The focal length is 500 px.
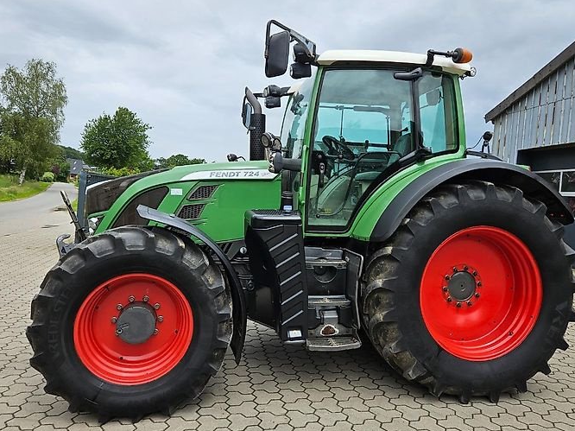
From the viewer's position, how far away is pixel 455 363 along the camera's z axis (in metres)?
3.55

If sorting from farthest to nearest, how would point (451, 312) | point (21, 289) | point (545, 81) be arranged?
point (545, 81), point (21, 289), point (451, 312)

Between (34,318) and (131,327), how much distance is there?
0.58 metres

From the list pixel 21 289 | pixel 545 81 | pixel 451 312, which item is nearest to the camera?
pixel 451 312

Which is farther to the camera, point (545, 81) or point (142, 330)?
point (545, 81)

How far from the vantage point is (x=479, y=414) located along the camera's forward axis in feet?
11.2

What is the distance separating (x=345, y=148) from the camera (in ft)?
12.9

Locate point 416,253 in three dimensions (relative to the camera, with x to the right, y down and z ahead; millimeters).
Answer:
(883, 259, 3458)

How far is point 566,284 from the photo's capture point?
3.70 m

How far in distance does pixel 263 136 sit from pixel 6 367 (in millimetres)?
2741

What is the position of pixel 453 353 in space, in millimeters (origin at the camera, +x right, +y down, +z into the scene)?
(1185, 983, 3625)

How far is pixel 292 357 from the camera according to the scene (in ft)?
14.5

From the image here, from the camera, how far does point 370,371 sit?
4.13 meters

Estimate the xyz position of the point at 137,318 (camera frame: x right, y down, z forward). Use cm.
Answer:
(-97, 66, 328)

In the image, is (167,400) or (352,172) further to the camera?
(352,172)

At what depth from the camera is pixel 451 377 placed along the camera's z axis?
352cm

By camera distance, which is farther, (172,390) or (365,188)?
(365,188)

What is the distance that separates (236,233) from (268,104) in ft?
4.16

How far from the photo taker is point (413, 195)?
347 cm

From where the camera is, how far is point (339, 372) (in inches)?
161

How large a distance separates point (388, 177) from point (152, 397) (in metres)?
2.31

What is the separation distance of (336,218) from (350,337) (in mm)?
899

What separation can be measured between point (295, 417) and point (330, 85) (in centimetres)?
237
